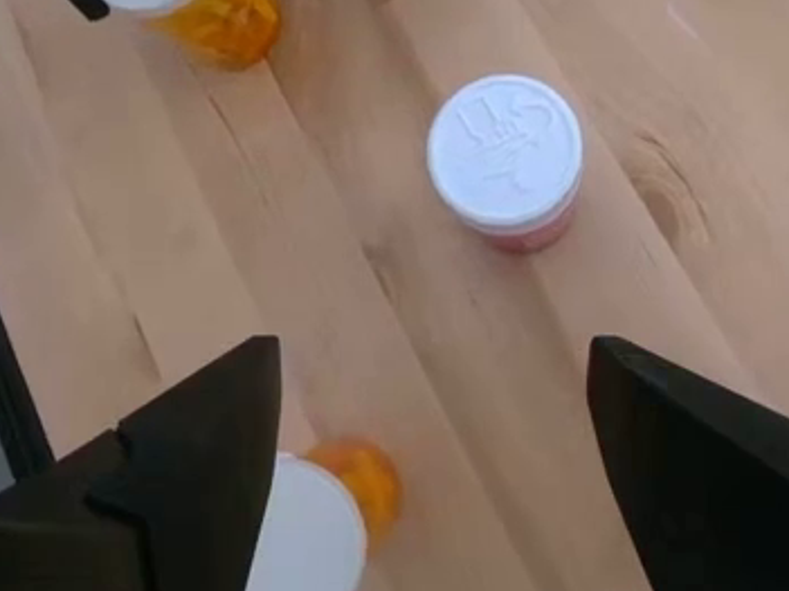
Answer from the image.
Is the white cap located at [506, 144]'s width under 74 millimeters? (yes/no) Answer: yes
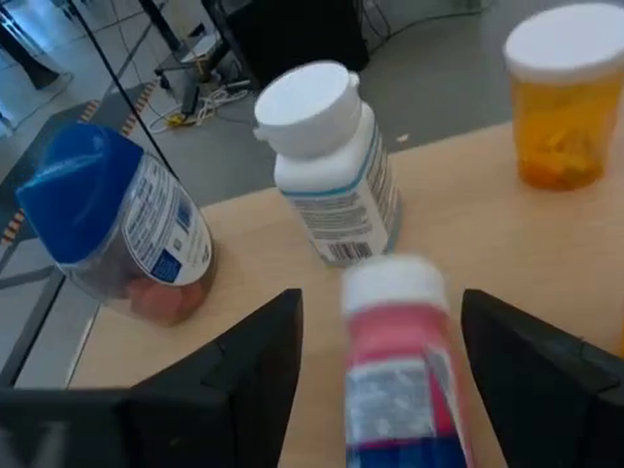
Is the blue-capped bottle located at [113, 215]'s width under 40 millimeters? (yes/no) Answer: no
